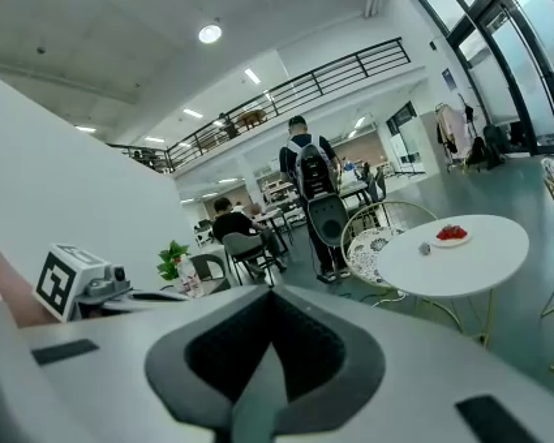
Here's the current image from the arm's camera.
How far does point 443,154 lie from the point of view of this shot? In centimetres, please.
Close to 379.5 centimetres.
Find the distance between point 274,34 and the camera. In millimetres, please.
About 3693 millimetres.
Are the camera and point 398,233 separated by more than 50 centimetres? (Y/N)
Y
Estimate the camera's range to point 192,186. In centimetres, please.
Approximately 585.0 centimetres.
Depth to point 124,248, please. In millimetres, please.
I'd estimate 2171 millimetres.
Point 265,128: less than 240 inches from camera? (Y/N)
Y
